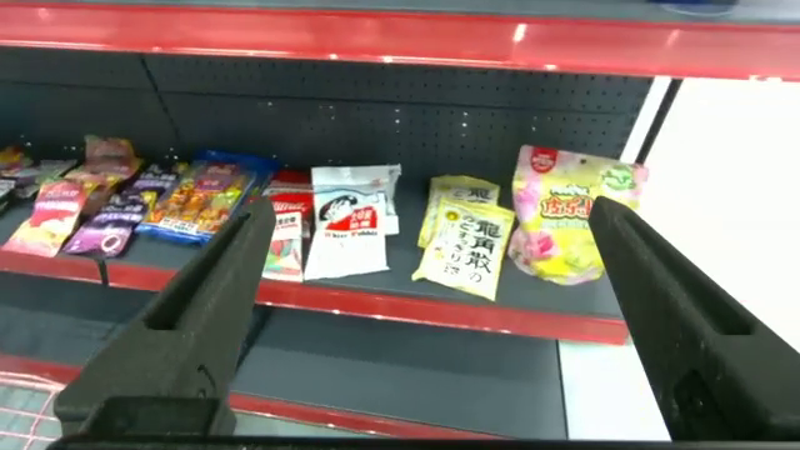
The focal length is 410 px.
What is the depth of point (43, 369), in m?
1.054
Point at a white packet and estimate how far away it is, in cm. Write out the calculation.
Pixel: (348, 244)
Endpoints: (314, 233), (382, 231)
Size in pixels = sqrt((382 - 314)**2 + (233 - 231)**2) = 68 px
Physical size ~ 11.7 cm
Distance from the camera = focal length * physical size / size in pixels = 410 * 11.7 / 68 = 70.5 cm
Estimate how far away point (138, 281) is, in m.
0.723
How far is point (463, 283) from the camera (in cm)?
65.2
